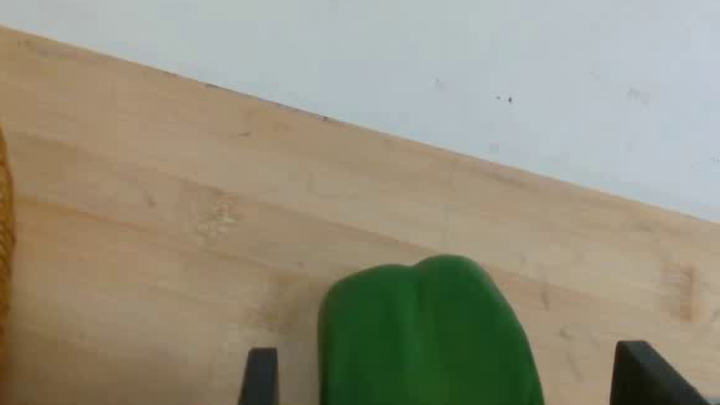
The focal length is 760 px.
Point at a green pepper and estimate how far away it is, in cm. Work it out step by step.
Position in the image: (434, 400)
Edge pixels: (321, 379), (534, 366)
Span in pixels = √((534 - 321)² + (379 - 366)²) = 213 px
Physical span ≈ 5.6 cm
Depth = focal length × physical span / span in pixels = 760 × 5.6 / 213 = 20.0 cm
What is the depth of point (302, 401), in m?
0.255
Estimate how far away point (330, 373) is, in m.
0.201
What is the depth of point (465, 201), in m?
0.294
